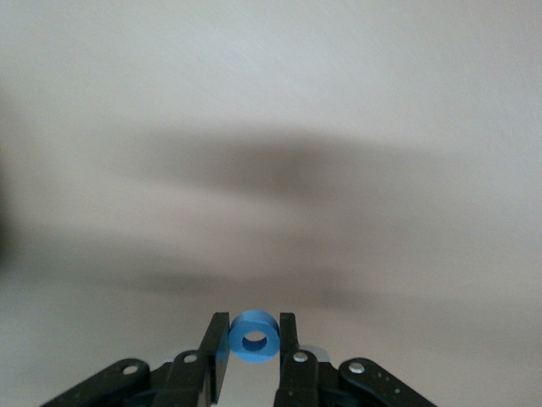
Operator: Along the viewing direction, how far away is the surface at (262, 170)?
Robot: 0.19 metres
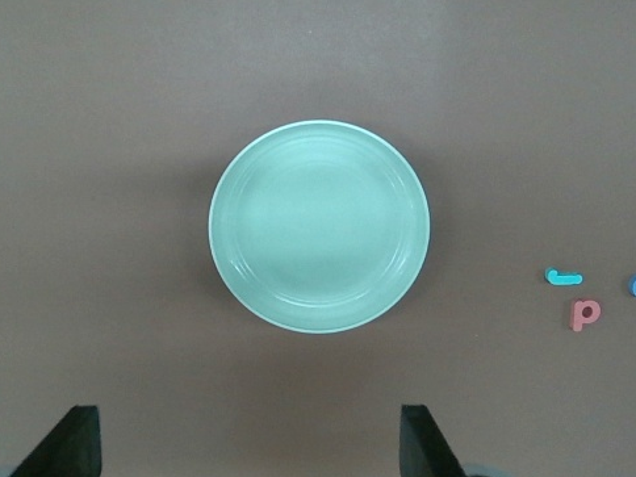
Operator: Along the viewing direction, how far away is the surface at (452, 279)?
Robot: 0.50 metres
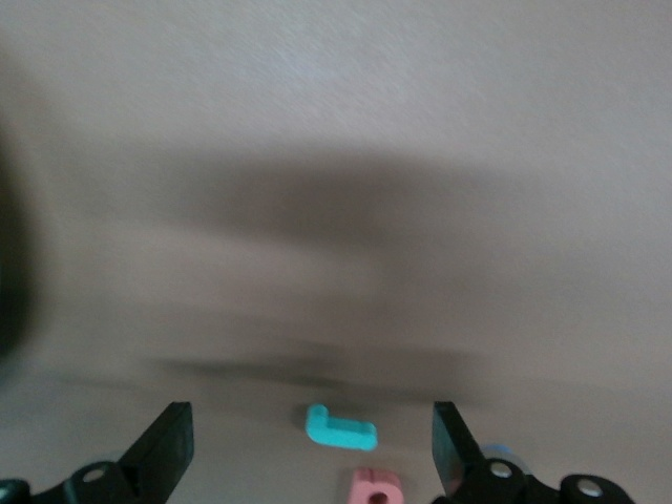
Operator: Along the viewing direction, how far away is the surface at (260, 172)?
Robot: 0.15 metres
